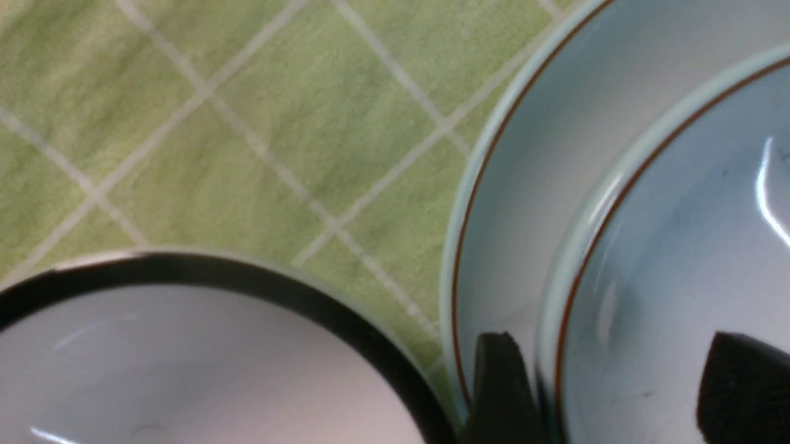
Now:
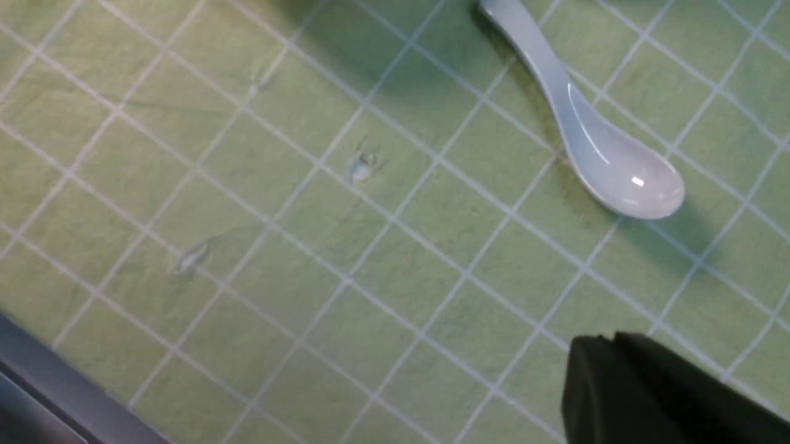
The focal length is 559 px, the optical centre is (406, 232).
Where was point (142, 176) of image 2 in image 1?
out of view
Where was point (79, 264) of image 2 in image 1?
out of view
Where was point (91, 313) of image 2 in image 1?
out of view
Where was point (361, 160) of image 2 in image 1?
out of view
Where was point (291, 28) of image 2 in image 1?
out of view
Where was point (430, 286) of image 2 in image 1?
out of view
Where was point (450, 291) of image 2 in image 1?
out of view
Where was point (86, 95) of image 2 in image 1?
out of view
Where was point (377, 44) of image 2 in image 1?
out of view
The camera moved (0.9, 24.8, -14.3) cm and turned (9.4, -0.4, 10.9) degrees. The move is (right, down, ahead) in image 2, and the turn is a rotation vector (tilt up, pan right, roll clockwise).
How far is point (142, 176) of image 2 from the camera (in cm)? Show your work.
Match in image 1: out of view, so can't triangulate
Depth: about 28.2 cm
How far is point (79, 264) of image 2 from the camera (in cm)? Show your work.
Match in image 1: out of view, so can't triangulate
Depth: about 27.9 cm
